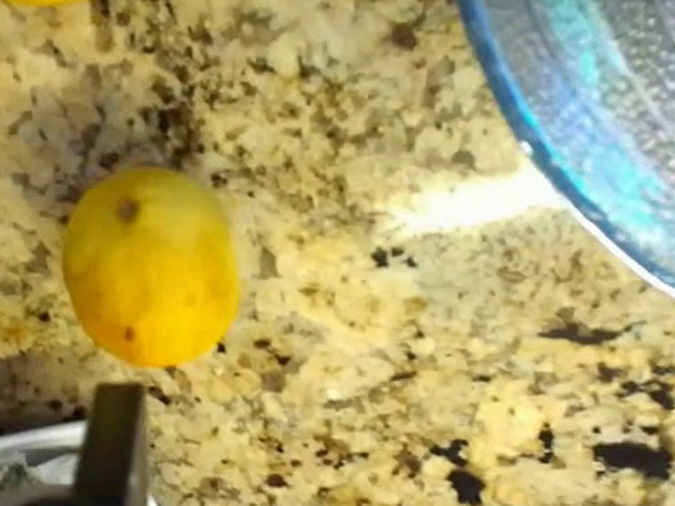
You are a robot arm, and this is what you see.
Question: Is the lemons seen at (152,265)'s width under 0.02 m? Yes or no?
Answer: no

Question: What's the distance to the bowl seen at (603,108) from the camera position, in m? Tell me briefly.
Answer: The bowl seen at (603,108) sits about 0.241 m away.

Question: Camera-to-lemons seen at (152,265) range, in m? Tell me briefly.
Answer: About 0.318 m from the camera.

